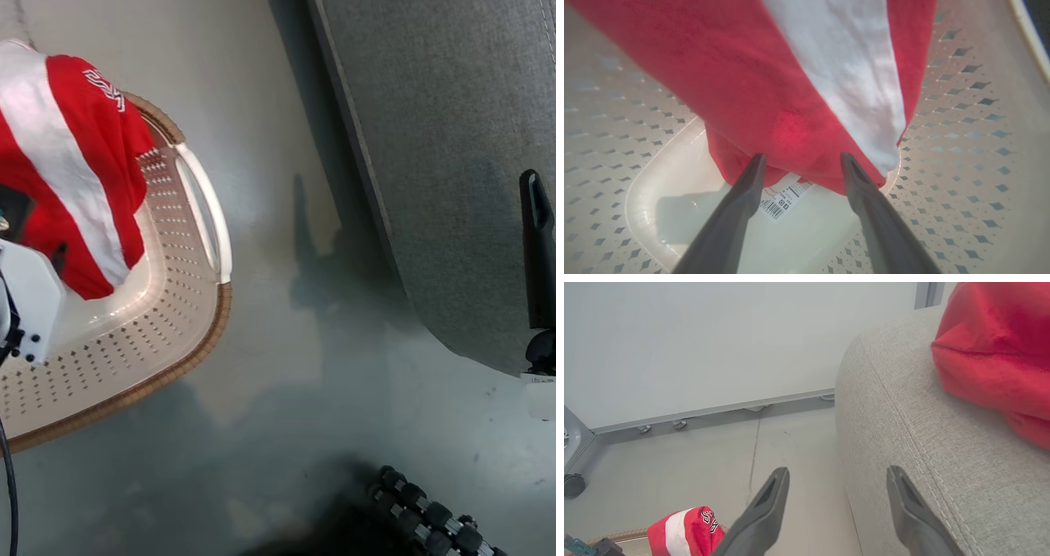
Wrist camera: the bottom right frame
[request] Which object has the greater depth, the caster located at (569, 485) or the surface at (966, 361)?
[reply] The caster located at (569, 485).
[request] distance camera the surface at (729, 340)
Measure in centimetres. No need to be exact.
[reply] 63 centimetres.
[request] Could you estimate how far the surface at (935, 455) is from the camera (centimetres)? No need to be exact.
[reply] 15 centimetres.
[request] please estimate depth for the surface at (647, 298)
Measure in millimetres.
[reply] 560 millimetres.
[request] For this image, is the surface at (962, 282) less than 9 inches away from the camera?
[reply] Yep.
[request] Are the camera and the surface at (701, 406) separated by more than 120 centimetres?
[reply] Nope.
